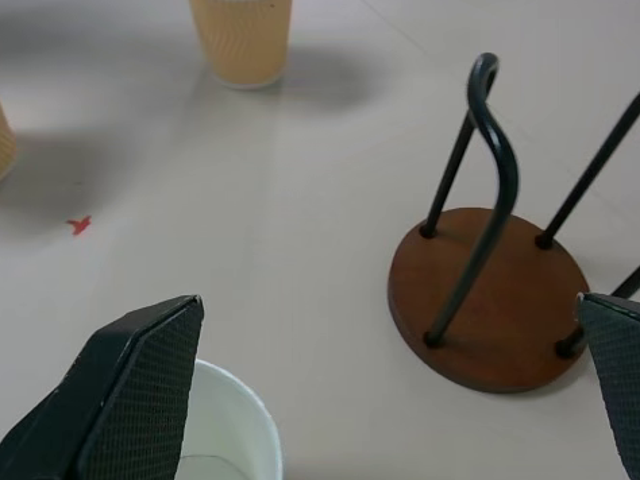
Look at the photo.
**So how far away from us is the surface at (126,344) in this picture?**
Around 0.073 m.

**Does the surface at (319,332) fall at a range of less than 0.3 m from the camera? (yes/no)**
Yes.

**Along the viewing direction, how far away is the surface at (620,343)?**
Around 0.086 m.

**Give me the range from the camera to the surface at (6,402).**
Around 0.232 m.

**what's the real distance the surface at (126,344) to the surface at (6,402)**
Around 0.202 m.

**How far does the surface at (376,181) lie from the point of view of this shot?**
Around 0.320 m.

